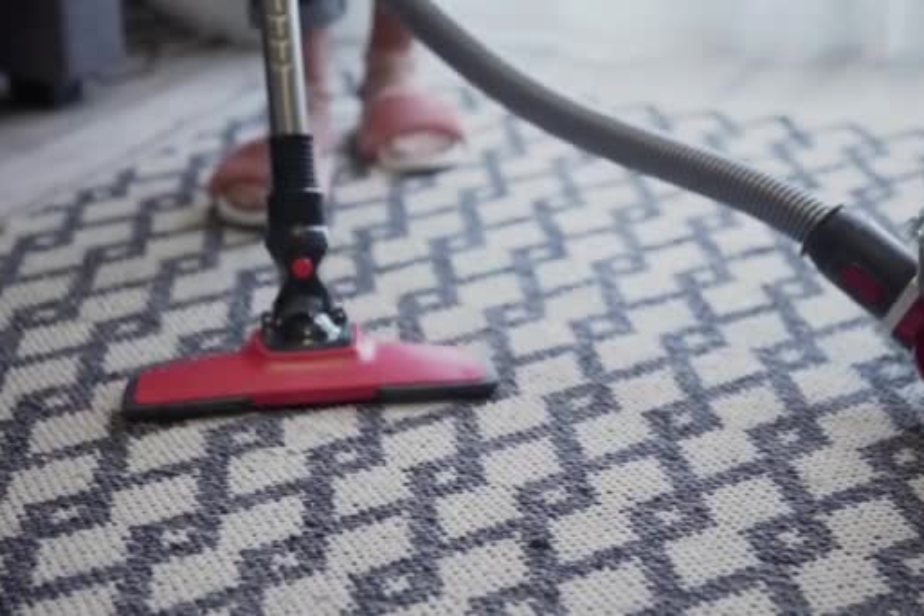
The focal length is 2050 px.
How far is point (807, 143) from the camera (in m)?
2.074
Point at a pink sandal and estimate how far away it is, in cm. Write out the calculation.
Location: (409, 132)
Endpoints: (361, 123), (463, 143)
Size in the image = √((463 - 361)² + (143 - 123)²) = 104 px
Actual size ≈ 10.4 cm
Depth = focal length × actual size / size in the image = 2050 × 10.4 / 104 = 205.0 cm
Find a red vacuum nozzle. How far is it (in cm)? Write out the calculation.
Location: (307, 379)
Endpoints: (126, 393), (490, 368)
Size in the image = √((490 - 126)² + (393 - 368)²) = 365 px
Actual size ≈ 28.1 cm
Depth = focal length × actual size / size in the image = 2050 × 28.1 / 365 = 157.8 cm
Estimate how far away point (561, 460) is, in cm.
153.7
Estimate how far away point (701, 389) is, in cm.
162.3
